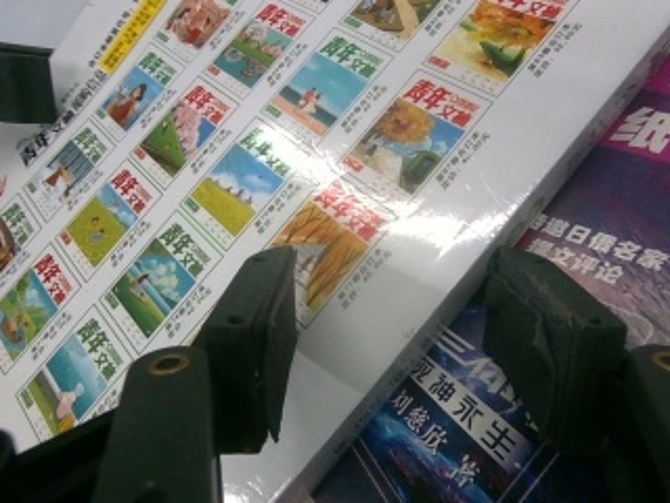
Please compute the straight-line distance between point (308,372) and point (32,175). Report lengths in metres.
about 0.141 m
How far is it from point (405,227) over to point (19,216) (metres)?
about 0.149 m
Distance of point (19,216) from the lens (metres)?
about 0.175 m
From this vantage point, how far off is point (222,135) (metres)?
about 0.148 m
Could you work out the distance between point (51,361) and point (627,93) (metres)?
about 0.183 m
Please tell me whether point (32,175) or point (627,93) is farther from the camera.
point (32,175)
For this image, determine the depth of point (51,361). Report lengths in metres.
about 0.148 m
